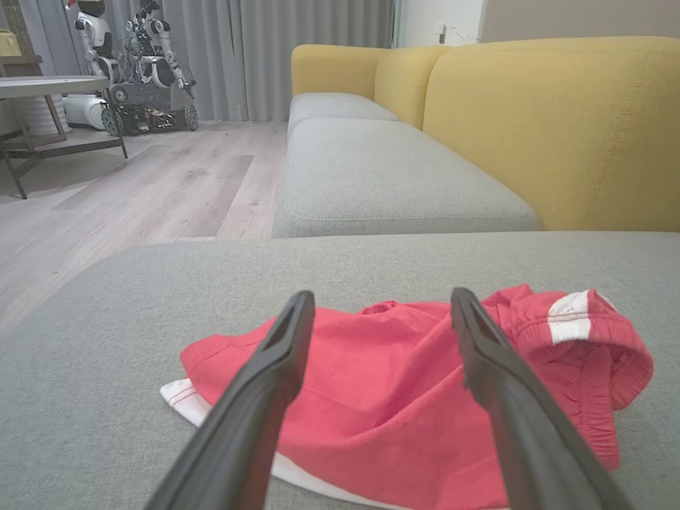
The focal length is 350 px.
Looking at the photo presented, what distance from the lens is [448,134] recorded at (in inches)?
50.62

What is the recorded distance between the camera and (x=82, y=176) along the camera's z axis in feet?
6.450

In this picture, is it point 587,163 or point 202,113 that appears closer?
point 587,163

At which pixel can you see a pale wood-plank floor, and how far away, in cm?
(104, 205), 160.9 cm

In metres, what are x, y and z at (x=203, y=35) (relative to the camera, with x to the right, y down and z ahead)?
(-1.221, -1.980, 3.297)

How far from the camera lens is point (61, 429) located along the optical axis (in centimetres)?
24.3

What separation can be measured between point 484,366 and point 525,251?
42.9 cm

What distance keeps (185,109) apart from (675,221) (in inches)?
133.49

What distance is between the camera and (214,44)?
3.335m

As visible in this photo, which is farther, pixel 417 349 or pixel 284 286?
pixel 284 286

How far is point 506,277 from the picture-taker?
1.241 feet

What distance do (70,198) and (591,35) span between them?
212.8cm

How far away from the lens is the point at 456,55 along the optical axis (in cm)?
126.8

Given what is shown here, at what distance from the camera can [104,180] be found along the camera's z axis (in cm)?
189.6

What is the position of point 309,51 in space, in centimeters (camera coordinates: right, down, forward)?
(-22.6, -154.4, 270.3)

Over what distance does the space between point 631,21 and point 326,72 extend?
88.05 inches

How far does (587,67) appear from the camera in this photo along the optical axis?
2.088ft

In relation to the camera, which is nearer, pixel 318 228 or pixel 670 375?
pixel 670 375
